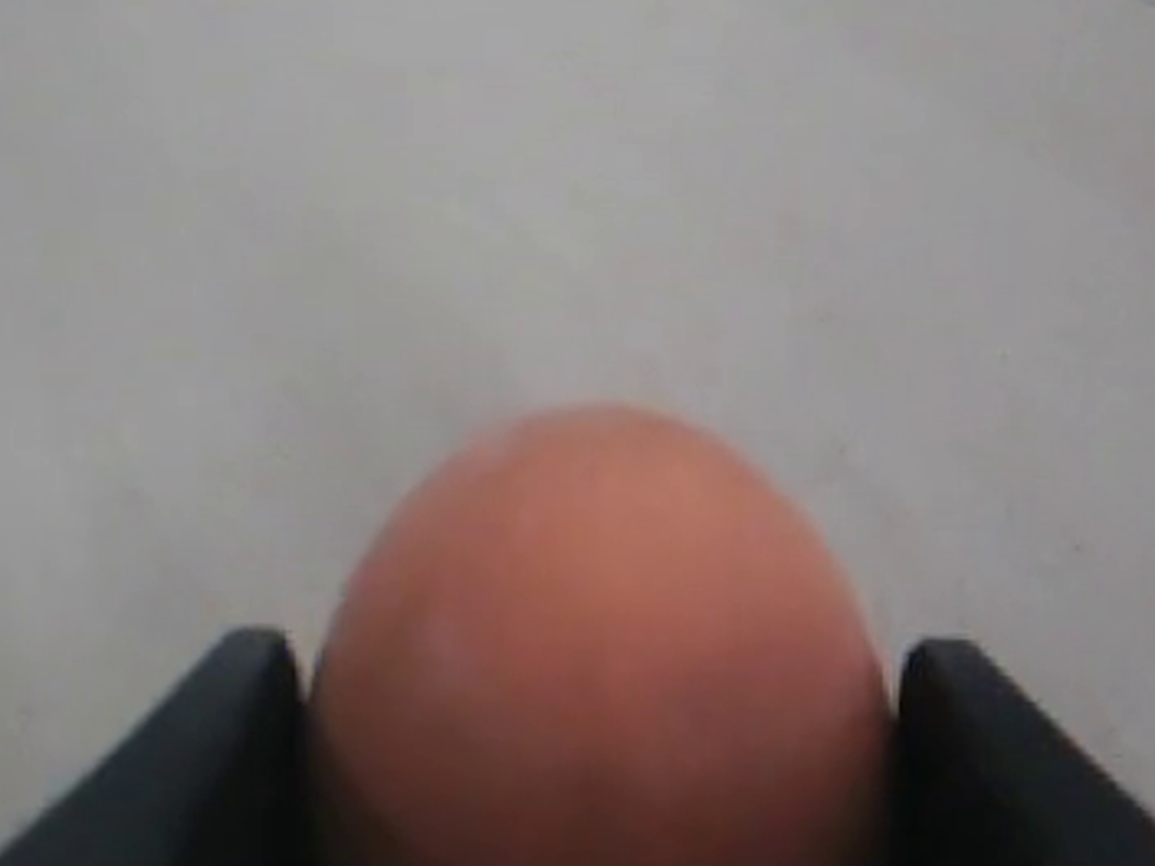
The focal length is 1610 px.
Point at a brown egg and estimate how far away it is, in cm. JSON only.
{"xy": [598, 700], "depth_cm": 9.8}
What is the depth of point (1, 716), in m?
0.338
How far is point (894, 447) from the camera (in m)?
0.389
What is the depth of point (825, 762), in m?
0.102
